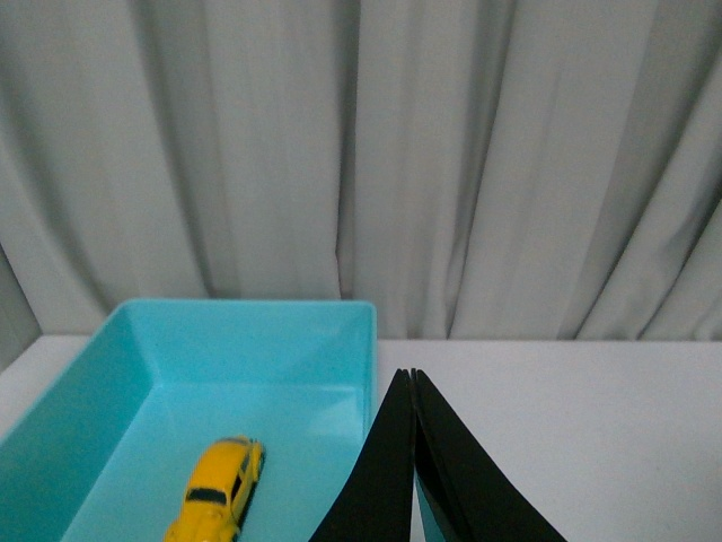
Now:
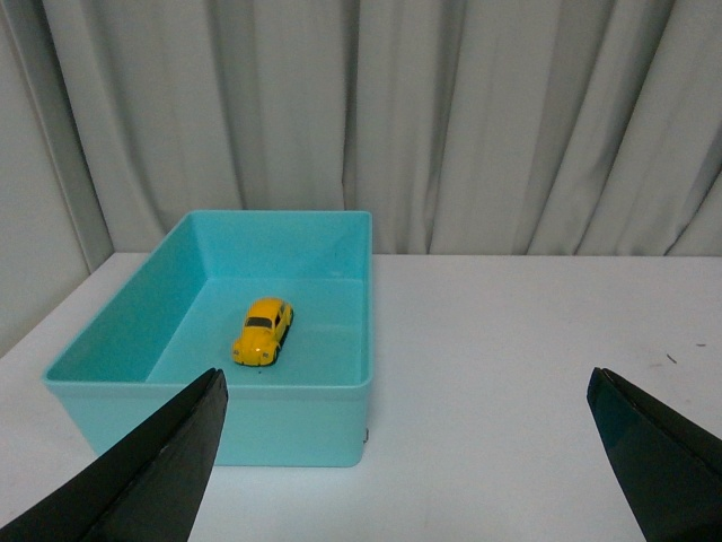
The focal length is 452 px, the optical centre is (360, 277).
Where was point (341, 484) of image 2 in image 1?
hidden
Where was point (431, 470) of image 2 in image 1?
hidden
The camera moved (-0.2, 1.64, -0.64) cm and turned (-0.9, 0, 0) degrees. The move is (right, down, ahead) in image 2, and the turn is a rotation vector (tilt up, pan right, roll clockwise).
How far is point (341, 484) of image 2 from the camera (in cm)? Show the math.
Same point in image 1: hidden, so can't triangulate
Depth by eye ≈ 36.4 cm
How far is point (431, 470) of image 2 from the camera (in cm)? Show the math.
Same point in image 1: hidden, so can't triangulate
Depth by eye ≈ 37.5 cm
